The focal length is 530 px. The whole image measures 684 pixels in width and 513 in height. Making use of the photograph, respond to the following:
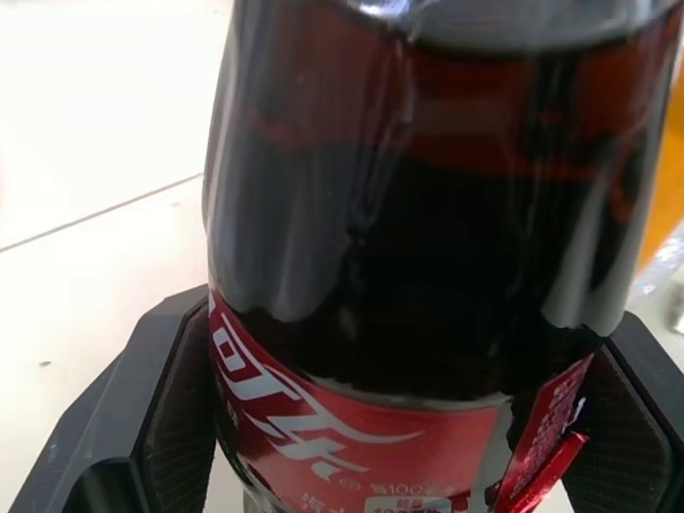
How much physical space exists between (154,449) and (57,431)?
0.039 ft

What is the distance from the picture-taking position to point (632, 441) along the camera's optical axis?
0.066 metres

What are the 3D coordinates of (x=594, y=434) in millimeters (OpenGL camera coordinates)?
(35, -24, -73)

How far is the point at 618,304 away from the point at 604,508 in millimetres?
27

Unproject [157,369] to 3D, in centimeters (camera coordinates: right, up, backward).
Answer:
(-2.4, -1.4, -6.7)

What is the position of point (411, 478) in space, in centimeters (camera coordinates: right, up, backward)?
(0.8, -2.6, -6.2)

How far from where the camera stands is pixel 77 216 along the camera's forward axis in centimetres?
21.7

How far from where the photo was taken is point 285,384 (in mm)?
60

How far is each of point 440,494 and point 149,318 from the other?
0.149 ft

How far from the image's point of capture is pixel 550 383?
6.1 centimetres

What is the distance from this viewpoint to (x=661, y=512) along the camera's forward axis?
0.204 feet

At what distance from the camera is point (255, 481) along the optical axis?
72 millimetres

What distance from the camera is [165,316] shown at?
7.5 centimetres

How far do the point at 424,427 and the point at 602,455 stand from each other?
30mm

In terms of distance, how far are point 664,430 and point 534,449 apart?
0.015 metres

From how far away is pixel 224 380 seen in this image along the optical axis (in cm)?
6.9

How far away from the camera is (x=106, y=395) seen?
63 millimetres
